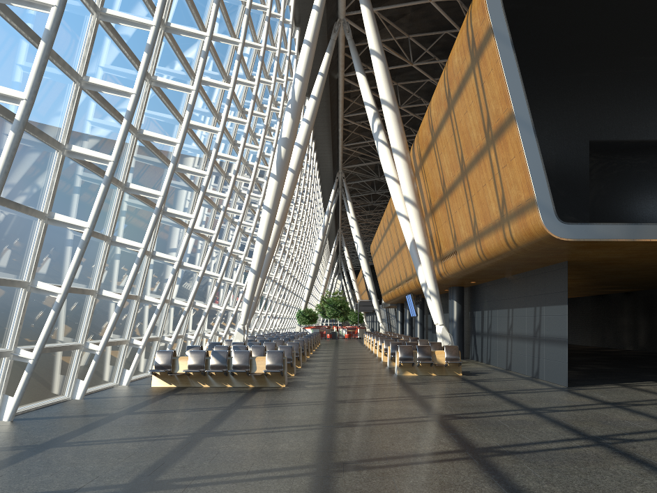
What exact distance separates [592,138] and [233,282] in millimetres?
13014

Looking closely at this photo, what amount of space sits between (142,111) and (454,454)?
30.7ft

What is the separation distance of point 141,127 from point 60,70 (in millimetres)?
3561

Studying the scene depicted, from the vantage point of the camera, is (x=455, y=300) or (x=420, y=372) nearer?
(x=420, y=372)

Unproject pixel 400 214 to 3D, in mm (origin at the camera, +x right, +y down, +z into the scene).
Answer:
(2859, -1241, 24679)

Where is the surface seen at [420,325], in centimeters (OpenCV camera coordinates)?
(562, 482, 3737)

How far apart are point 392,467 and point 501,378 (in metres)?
11.2

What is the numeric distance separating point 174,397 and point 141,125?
5.69m

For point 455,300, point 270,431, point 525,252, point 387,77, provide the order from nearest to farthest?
1. point 270,431
2. point 525,252
3. point 387,77
4. point 455,300

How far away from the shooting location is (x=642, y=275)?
19.6 metres

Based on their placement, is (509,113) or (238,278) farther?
(238,278)

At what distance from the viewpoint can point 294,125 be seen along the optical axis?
21.7 m

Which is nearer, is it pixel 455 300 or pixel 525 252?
pixel 525 252

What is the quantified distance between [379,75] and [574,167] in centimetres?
746

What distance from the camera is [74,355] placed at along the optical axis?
12183mm

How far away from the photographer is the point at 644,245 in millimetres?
11758

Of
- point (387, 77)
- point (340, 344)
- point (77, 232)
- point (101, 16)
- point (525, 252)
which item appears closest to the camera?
point (101, 16)

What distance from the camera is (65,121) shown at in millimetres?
10040

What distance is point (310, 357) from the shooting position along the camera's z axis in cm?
2661

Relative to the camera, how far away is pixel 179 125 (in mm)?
15532

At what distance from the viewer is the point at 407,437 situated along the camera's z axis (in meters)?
8.13

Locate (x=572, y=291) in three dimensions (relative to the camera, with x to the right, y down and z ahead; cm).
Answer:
(1199, 224, 3019)

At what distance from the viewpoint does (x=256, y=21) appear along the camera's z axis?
68.1ft
